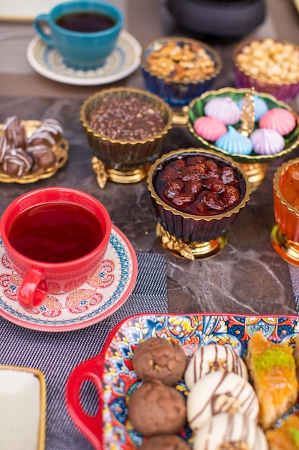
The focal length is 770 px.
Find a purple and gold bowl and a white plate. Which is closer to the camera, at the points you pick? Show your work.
Purple and gold bowl: at (193, 224), depth: about 70.6 cm
White plate: at (87, 77), depth: about 99.2 cm
Comparison: 70.6 < 99.2
Closer: purple and gold bowl
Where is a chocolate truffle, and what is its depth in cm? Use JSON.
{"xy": [157, 409], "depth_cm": 58.1}
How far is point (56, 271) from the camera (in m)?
0.633
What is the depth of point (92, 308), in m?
0.667
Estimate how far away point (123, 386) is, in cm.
60.9
